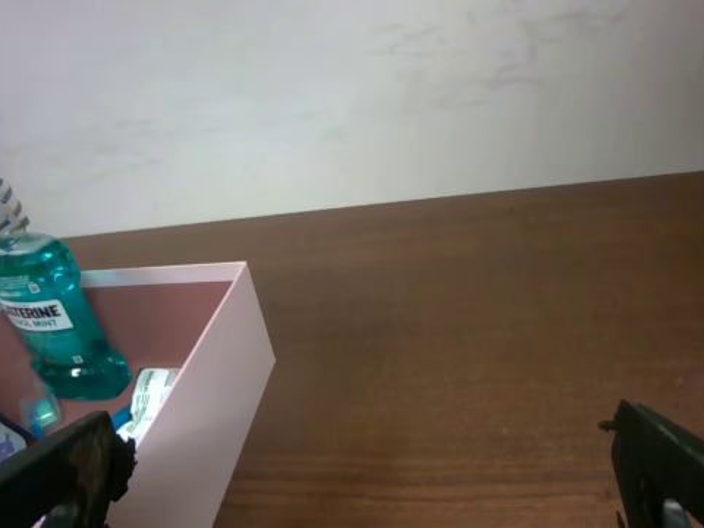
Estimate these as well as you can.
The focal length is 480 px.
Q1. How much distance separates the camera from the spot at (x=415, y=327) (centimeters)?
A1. 39.5 cm

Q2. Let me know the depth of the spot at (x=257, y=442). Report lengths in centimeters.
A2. 31.4 cm

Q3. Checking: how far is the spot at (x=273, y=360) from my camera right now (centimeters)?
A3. 38.0 cm

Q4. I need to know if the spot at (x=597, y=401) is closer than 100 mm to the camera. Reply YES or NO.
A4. NO

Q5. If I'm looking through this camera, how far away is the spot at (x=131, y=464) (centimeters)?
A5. 9.7 cm

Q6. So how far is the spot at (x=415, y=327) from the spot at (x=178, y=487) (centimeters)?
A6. 22.1 cm

